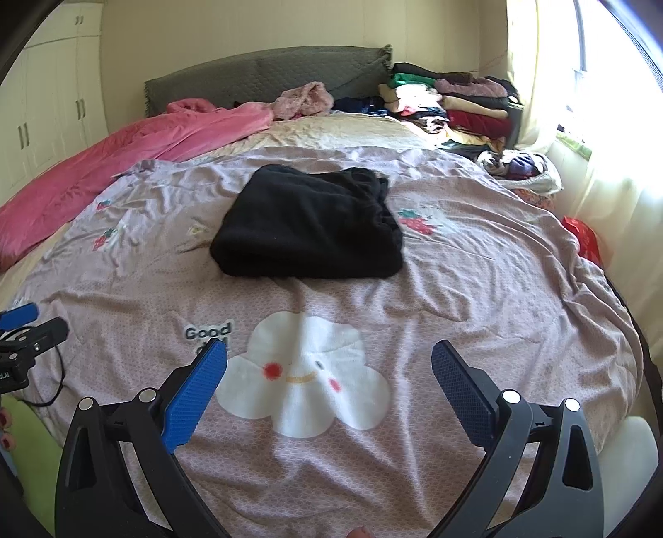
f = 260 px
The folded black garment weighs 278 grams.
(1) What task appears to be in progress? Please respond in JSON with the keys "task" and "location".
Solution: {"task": "folding clothes", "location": "on a bed"}
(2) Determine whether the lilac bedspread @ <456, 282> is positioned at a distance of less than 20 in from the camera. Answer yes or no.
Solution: Yes
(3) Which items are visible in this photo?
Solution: The photo shows a bed with a patterned cover and a grey headboard, a folded black garment, a pink cover, a stack of folded clothes, white cupboards, pale curtains and black gripper jaws with blue pads.
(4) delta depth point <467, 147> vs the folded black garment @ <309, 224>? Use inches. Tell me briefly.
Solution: 42.1 in more distance.
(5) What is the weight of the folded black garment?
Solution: 278 grams
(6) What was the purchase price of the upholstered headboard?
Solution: The price of the headboard cannot be determined from the photo.
